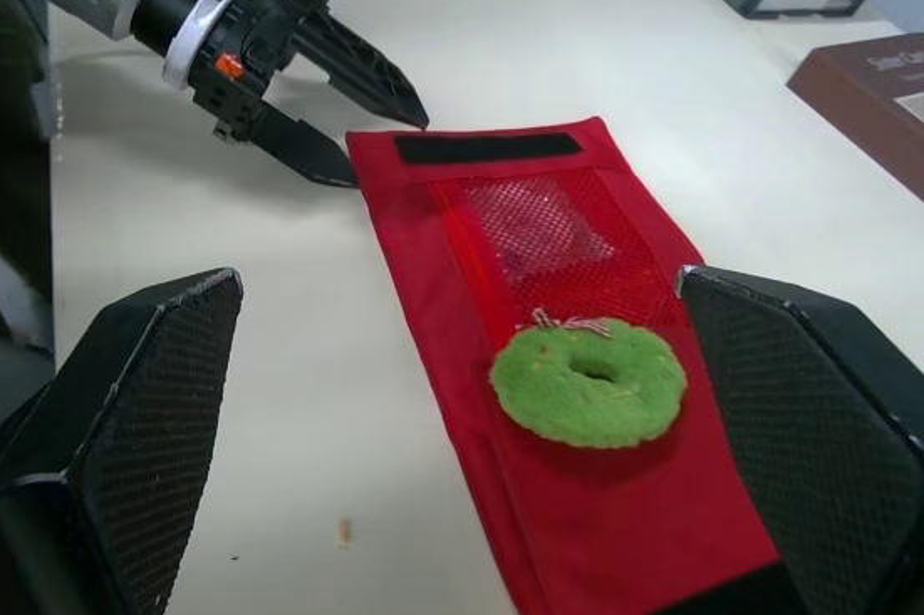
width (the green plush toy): 3 inches
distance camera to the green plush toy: 10 inches
